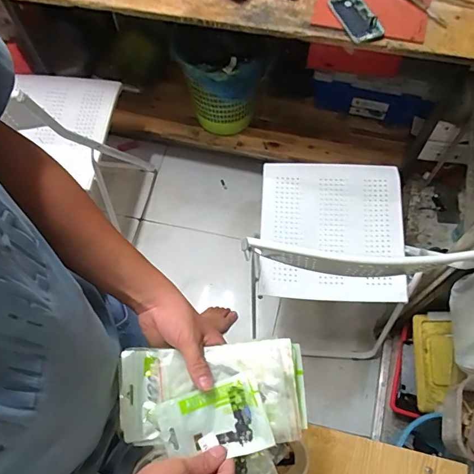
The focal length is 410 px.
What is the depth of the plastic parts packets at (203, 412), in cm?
46.5
